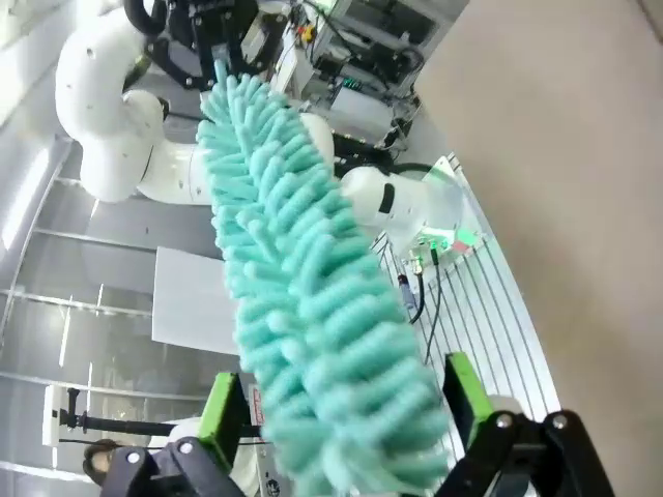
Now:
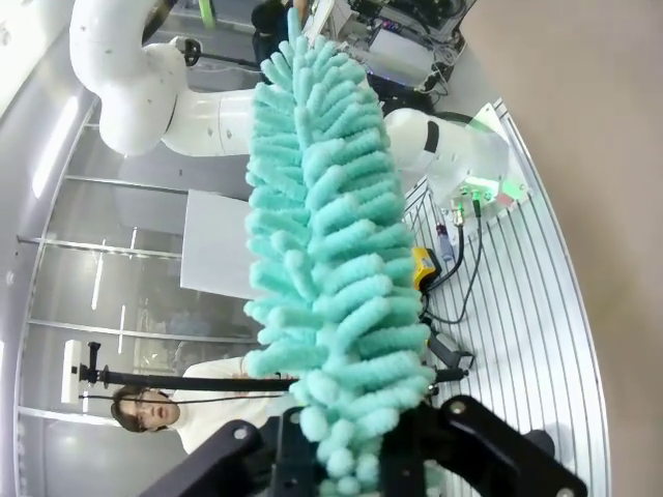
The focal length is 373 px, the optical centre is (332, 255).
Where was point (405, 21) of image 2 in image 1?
[365, 78]
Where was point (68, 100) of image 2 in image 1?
[40, 152]
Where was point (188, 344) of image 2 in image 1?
[156, 402]
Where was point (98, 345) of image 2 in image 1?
[77, 391]
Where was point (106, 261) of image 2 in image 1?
[73, 317]
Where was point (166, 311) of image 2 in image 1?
[133, 369]
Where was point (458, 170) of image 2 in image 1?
[415, 222]
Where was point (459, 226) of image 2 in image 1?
[419, 274]
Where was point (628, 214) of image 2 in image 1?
[574, 248]
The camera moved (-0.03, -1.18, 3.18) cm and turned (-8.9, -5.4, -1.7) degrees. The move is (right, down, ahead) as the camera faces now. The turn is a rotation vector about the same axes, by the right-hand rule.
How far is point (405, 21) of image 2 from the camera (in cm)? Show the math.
Match in image 1: (365, 78)
Lens distortion: too large to triangulate
Depth ≈ 172.4 cm
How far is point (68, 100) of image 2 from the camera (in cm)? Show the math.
Match in image 1: (40, 152)
Lens distortion: too large to triangulate
Depth ≈ 240.2 cm
